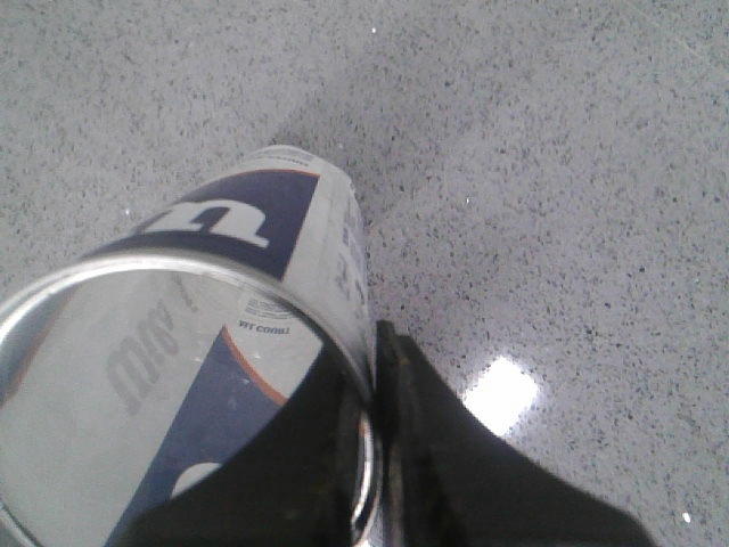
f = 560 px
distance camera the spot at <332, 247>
0.13 metres

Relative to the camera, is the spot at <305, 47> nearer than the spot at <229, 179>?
No

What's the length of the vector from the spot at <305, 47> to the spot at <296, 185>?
0.19 metres

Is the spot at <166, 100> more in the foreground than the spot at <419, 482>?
No

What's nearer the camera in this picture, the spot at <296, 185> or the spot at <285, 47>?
The spot at <296, 185>

